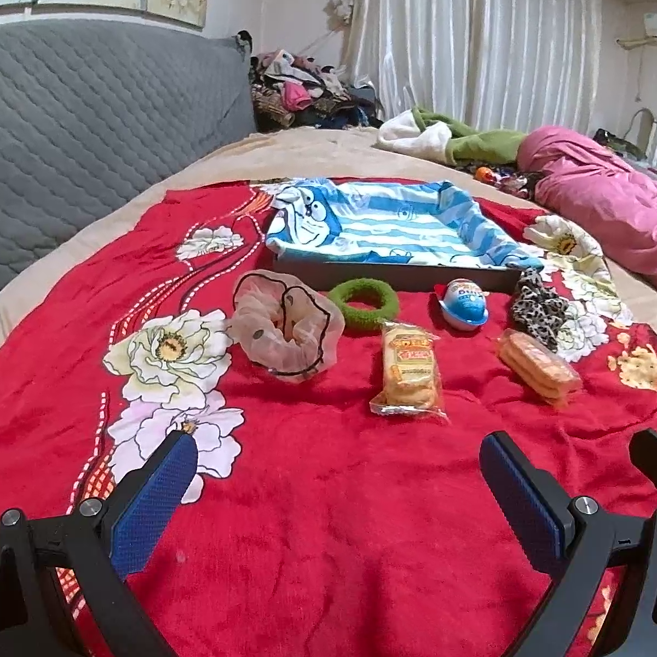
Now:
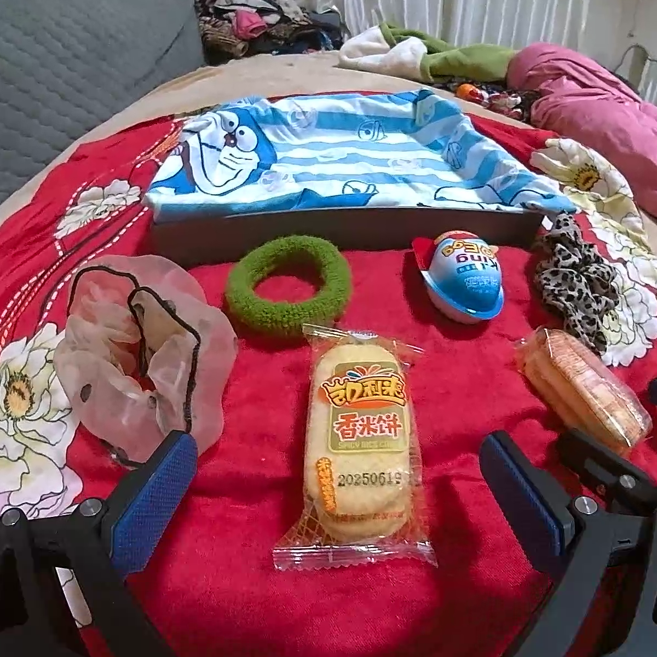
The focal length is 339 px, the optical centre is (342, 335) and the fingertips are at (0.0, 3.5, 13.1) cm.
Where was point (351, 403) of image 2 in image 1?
[405, 347]
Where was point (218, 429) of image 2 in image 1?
[334, 362]
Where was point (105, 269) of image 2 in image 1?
[262, 276]
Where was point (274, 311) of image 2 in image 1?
[359, 313]
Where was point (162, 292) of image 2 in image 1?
[307, 290]
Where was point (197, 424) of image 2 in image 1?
[325, 357]
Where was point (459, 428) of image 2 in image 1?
[459, 375]
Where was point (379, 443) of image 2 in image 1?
[420, 360]
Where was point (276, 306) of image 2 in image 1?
[360, 311]
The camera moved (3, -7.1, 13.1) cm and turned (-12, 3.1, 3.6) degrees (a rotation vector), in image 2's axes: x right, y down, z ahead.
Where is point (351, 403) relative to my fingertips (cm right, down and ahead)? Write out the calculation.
In image 1: (405, 347)
Lens distortion: small
Corrected for the turn = (405, 347) rotated by (12, -3.1, -3.6) degrees = (385, 272)
Shift in y = 272 - 403 = -131 px
Pixels from centre = 272 - 335 = -63 px
Depth = (focal length * move down - pixels from centre * move ahead) / shift = (339 * (-7.1) - (-63) * 13.1) / (-131) = (-2406.9 - (-825.3)) / (-131) = -1581.6 / (-131) = 12.1 cm
Right of the camera = (x - centre x) * depth / focal length = (351 - 342) * 12.1 / 339 = 0.3 cm
Down from the camera = (y - centre y) * depth / focal length = (403 - 335) * 12.1 / 339 = 2.4 cm
Offset = (right, down, depth) - fingertips = (0.3, 2.4, 12.1) - (0.0, 3.5, 13.1) = (0.3, -1.1, -1.0) cm
Between the fingers? maybe
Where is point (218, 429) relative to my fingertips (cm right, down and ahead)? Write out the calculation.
In image 1: (334, 362)
Lens distortion: small
Corrected for the turn = (334, 362) rotated by (12, -3.1, -3.6) degrees = (315, 292)
Shift in y = 292 - 429 = -137 px
Pixels from centre = 292 - 335 = -43 px
Depth = (focal length * move down - pixels from centre * move ahead) / shift = (339 * (-7.1) - (-43) * 13.1) / (-137) = (-2406.9 - (-563.3)) / (-137) = -1843.6 / (-137) = 13.5 cm
Right of the camera ~ -5.3 cm
Down from the camera ~ 4.1 cm
Offset = (right, down, depth) - fingertips = (-5.3, 4.1, 13.5) - (0.0, 3.5, 13.1) = (-5.3, 0.6, 0.4) cm
Between the fingers? no
